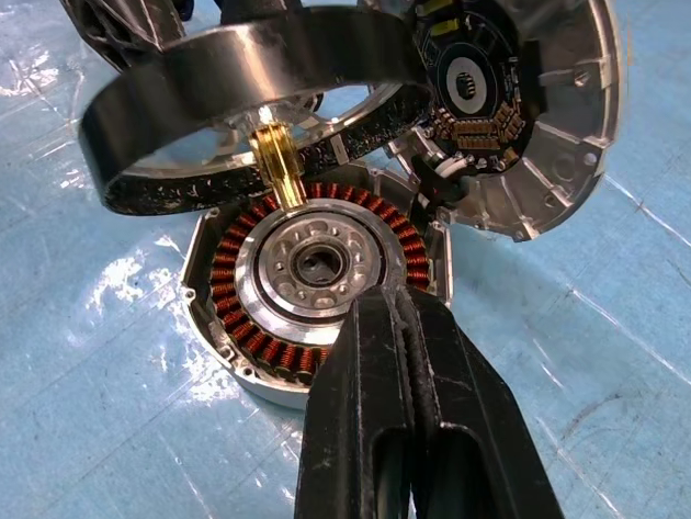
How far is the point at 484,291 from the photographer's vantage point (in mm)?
179

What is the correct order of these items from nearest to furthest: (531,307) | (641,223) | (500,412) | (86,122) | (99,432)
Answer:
(500,412) < (86,122) < (99,432) < (531,307) < (641,223)

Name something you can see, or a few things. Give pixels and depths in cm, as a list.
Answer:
- motor housing [314, 264]: 15.3 cm

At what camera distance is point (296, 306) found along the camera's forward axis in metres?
0.14

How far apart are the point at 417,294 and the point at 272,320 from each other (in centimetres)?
7.0

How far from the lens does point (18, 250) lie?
18.9 centimetres

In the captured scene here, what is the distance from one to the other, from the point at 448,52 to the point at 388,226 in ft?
0.20

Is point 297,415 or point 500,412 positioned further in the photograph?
point 297,415

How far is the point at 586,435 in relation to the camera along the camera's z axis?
0.15 meters

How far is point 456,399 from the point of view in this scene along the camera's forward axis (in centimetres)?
6.2

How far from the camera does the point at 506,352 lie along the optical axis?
0.17 metres

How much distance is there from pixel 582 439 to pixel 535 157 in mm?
101

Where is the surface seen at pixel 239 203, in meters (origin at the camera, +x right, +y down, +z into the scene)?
(-0.041, -0.021, 0.165)

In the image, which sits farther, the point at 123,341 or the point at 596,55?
the point at 123,341

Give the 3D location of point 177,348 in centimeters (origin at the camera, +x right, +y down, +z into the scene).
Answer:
(-6.5, 3.4, 16.6)

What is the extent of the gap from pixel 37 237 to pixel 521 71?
20.5 cm

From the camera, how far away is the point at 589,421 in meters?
0.15

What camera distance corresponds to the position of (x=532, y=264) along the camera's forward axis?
185mm
